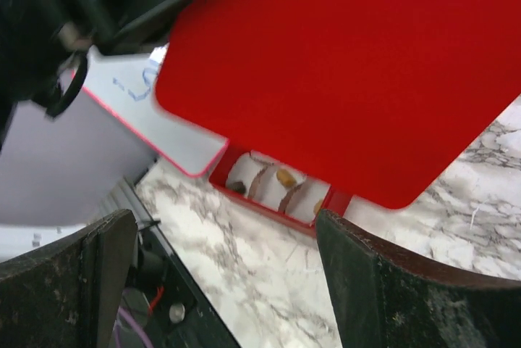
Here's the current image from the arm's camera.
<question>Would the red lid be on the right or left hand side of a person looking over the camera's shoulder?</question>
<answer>Right.</answer>
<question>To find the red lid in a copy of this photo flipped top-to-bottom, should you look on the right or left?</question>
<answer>Right.</answer>
